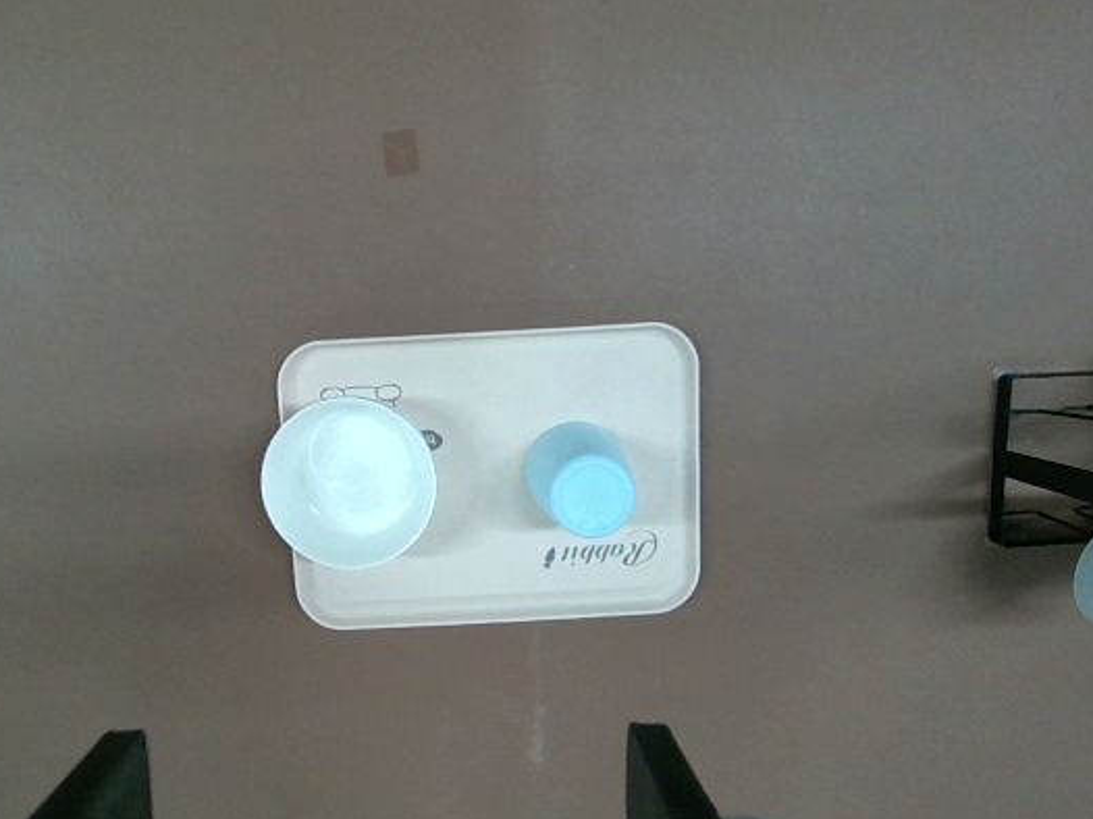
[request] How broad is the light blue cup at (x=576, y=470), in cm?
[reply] 6.4 centimetres
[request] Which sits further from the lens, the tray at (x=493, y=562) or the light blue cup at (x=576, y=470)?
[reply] The tray
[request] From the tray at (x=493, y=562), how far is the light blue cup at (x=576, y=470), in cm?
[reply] 13.3 centimetres
